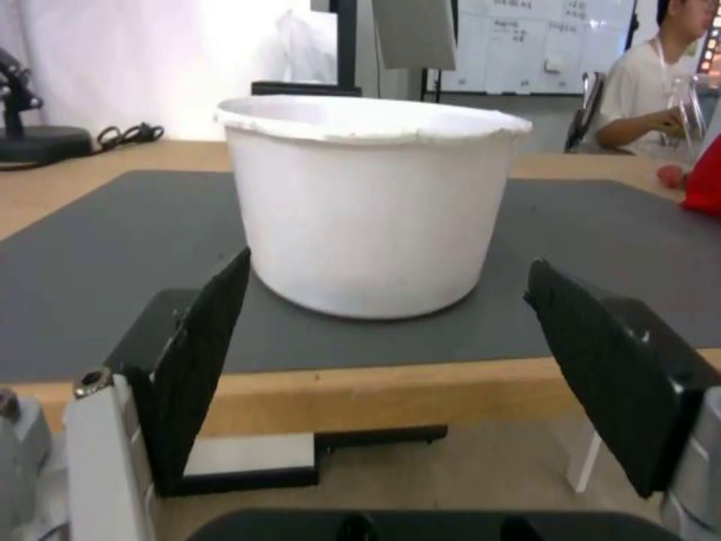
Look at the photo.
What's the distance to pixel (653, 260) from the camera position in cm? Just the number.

36.2

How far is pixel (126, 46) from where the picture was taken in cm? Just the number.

72.4

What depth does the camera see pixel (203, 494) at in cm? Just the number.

108.2

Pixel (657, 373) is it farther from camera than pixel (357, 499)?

No

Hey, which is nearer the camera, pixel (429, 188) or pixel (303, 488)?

pixel (429, 188)

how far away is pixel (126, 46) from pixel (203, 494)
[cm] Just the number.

91.3

